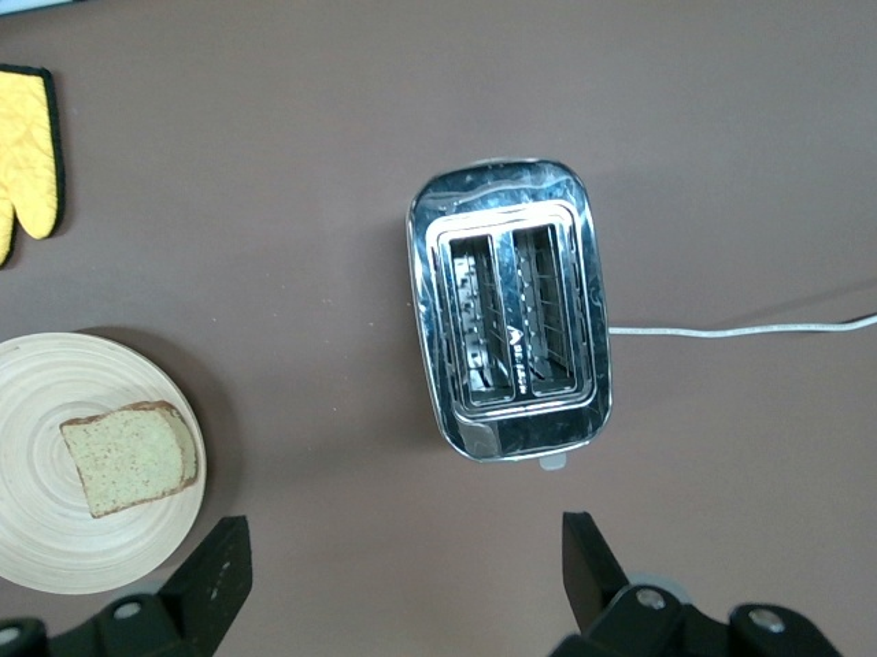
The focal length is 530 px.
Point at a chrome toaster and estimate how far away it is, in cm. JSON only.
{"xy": [507, 281], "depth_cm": 43.4}
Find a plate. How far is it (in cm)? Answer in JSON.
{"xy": [59, 377], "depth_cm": 59.1}
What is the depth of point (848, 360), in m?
0.623
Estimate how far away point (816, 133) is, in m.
0.596
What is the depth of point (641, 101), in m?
0.591
